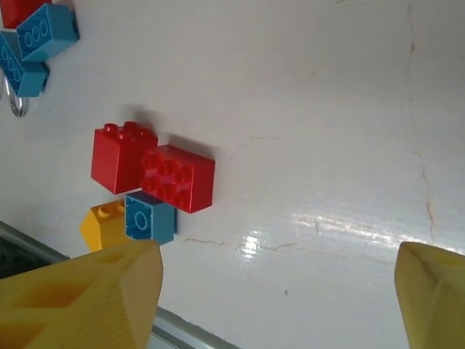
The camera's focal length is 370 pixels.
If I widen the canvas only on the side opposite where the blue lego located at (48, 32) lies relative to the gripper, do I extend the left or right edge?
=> Right.
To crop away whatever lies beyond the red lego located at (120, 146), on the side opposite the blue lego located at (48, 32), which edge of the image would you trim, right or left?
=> Right.
